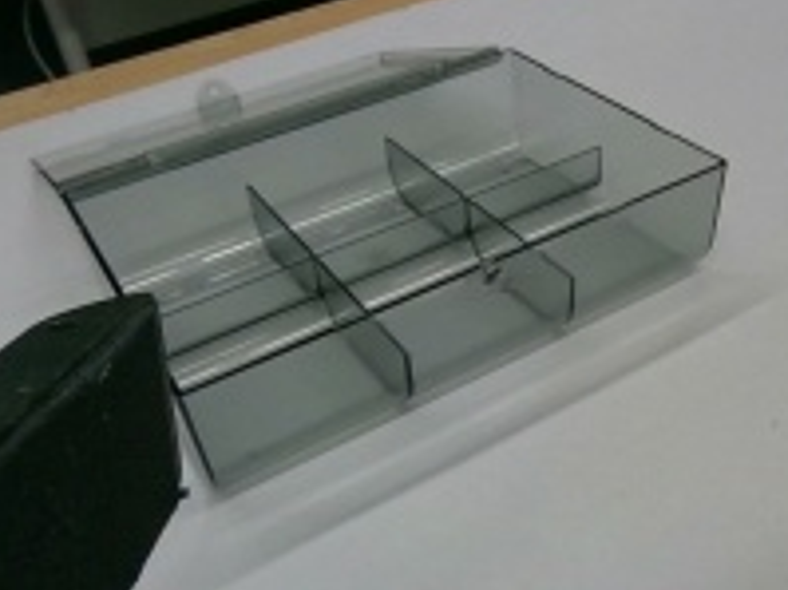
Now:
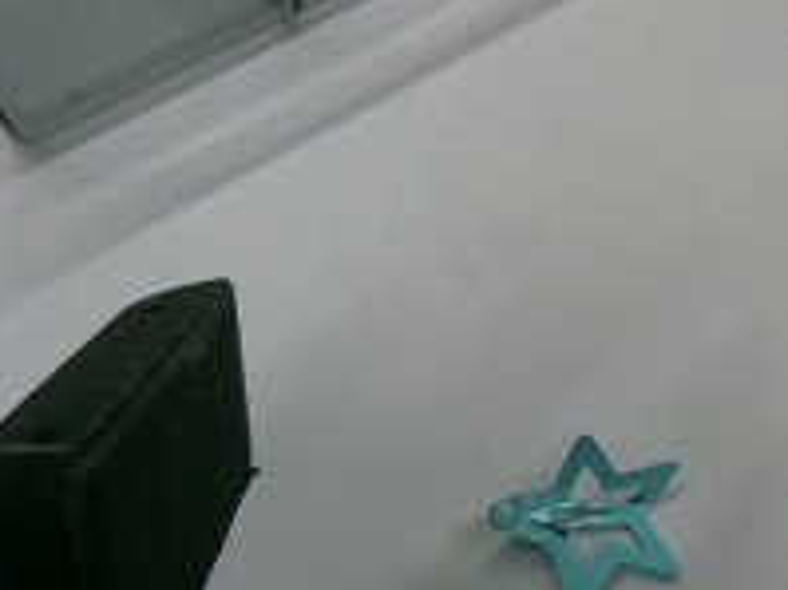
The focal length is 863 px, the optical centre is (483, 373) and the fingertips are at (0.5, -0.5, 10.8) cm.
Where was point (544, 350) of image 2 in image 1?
out of view
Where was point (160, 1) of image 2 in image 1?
[316, 391]
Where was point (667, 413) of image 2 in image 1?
out of view
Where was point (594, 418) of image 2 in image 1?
out of view
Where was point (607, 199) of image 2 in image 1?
[630, 532]
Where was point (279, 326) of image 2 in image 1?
out of view
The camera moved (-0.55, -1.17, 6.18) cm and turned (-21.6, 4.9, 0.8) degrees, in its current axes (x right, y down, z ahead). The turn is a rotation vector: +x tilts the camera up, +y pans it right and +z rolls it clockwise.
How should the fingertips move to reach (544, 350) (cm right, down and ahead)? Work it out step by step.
In image 1: out of view, so can't triangulate
Depth by eye ≈ 15.3 cm
Right of the camera = (x - centre x) * depth / focal length = (544 - 483) * 15.3 / 863 = 1.1 cm
Down from the camera = (y - centre y) * depth / focal length = (350 - 373) * 15.3 / 863 = -0.4 cm
From the fingertips = (right, down, depth) - fingertips = (1.1, -0.4, 15.3) - (0.5, -0.5, 10.8) = (0.6, 0.1, 4.5) cm
Between the fingers? no
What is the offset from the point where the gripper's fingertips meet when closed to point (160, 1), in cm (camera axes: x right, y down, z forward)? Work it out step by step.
In image 1: (316, 391)
Lens distortion: small
Without the rotation = (316, 391) rotated by (21.6, -4.9, -0.8) degrees = (221, 52)
Shift in x = 221 - 160 = 61 px
Pixels from centre = 221 - 483 = -262 px
Depth = (focal length * move right - pixels from centre * move ahead) / shift = (863 * (-0.55) - (-262) * 6.18) / 61 = (-474.65 - (-1619.16)) / 61 = 1144.51 / 61 = 18.8 cm
Right of the camera = (x - centre x) * depth / focal length = (160 - 483) * 18.8 / 863 = -7.0 cm
Down from the camera = (y - centre y) * depth / focal length = (1 - 373) * 18.8 / 863 = -8.1 cm
From the fingertips = (right, down, depth) - fingertips = (-7.0, -8.1, 18.8) - (0.5, -0.5, 10.8) = (-7.5, -7.6, 8.0) cm
Between the fingers? no
